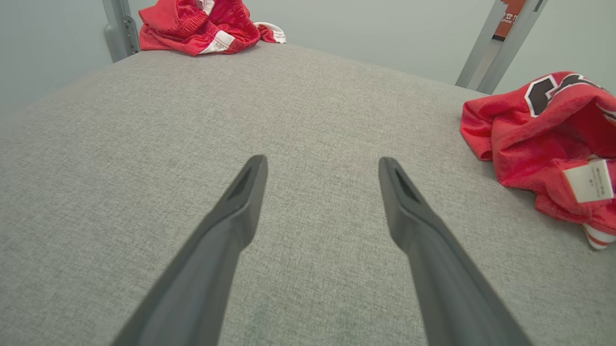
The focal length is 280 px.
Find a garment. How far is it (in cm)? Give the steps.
Location: (553, 142)
Edges: (535, 207), (613, 95)
Apparent size = √((613 − 535)² + (207 − 95)²) = 136 px
Actual size ≈ 10.0 cm
Distance = focal length × actual size / apparent size = 280 × 10.0 / 136 = 20.6 cm
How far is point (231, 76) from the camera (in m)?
0.336
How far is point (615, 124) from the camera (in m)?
0.202
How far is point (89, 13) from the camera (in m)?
0.640
